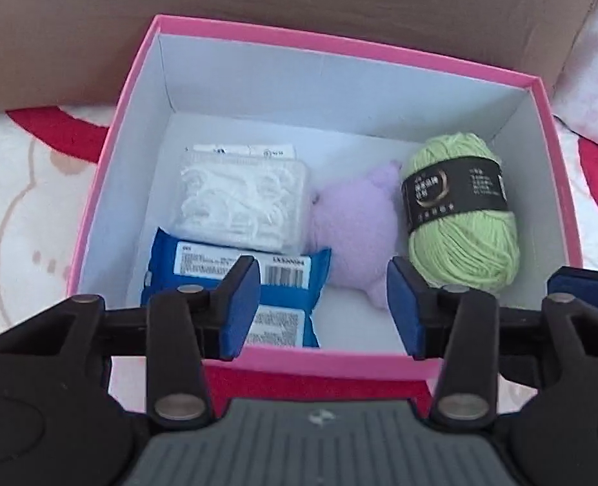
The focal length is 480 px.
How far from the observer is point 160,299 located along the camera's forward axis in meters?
0.102

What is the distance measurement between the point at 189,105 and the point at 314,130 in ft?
0.345

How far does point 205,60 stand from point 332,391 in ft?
0.806

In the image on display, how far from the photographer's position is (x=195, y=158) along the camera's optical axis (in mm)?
321

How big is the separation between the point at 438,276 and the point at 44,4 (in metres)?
0.335

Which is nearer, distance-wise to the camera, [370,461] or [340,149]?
[370,461]

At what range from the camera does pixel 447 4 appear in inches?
11.33

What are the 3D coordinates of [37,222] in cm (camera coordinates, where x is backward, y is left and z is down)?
(-32.8, 19.9, -0.8)

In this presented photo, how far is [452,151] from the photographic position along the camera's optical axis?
1.062 feet

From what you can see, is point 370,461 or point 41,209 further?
point 41,209

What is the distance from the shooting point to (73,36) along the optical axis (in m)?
0.299

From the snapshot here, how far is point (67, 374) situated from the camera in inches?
2.75

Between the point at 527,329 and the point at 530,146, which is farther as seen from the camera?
the point at 530,146

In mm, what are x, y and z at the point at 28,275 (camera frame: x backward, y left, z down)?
(-313, 197, 31)

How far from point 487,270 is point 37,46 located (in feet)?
1.173

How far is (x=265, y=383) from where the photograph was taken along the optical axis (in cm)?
31.1

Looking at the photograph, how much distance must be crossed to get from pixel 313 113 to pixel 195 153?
0.103 meters

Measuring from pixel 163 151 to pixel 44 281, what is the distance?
13.9 cm

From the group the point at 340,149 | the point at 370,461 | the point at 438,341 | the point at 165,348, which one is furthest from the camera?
the point at 340,149

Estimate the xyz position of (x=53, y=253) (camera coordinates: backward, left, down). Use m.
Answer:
(-0.323, 0.180, 0.014)

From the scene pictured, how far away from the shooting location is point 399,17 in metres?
0.297

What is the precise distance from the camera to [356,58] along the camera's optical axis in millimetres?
309

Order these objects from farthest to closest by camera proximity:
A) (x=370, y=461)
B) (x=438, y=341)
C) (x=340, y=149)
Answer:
(x=340, y=149)
(x=438, y=341)
(x=370, y=461)
